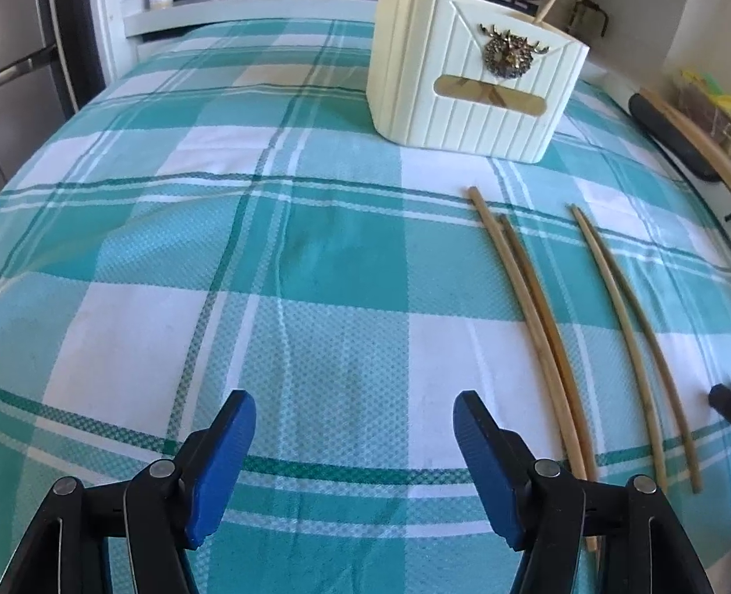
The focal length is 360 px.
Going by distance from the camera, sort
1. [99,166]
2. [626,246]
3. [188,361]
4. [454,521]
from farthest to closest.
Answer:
[626,246], [99,166], [188,361], [454,521]

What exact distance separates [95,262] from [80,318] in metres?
0.04

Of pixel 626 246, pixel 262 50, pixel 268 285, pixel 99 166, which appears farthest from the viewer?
pixel 262 50

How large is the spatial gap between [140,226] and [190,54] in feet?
1.29

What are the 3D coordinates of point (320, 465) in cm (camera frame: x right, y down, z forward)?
(-1.7, 6.5, 12.8)

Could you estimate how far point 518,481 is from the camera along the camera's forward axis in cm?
7.0

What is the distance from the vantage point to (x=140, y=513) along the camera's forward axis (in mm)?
54

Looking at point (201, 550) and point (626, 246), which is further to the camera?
point (626, 246)

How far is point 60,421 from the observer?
0.11 m

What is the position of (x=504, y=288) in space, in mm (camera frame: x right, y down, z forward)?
(79, -5, 192)

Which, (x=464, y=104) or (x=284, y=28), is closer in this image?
(x=464, y=104)

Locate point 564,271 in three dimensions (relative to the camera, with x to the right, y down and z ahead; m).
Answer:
(0.130, -0.017, 0.208)

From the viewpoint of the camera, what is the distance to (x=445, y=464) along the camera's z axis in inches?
5.25

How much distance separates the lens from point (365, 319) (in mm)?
170

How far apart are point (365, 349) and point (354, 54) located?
1.403ft

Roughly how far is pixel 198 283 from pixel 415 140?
0.633 feet

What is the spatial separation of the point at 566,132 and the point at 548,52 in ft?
0.65

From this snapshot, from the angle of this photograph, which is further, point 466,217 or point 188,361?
point 466,217

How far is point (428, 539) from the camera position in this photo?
0.11 meters

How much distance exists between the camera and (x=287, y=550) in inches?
4.15

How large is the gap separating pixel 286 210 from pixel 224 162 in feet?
0.24

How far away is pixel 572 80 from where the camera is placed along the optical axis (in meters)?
0.21

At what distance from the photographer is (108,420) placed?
4.75 inches
